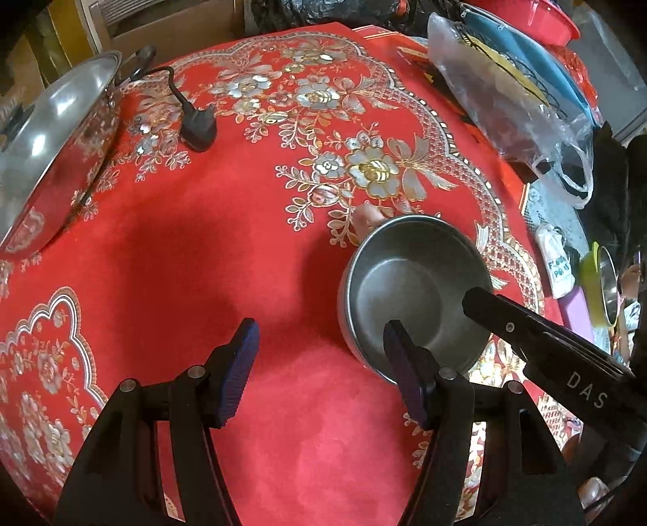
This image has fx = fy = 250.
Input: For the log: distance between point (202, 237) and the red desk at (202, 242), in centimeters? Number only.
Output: 0.4
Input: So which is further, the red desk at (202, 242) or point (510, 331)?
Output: red desk at (202, 242)
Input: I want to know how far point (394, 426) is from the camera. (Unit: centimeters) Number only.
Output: 14.8
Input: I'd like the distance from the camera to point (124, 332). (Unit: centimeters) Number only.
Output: 13.8
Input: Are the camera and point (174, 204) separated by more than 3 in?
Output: yep
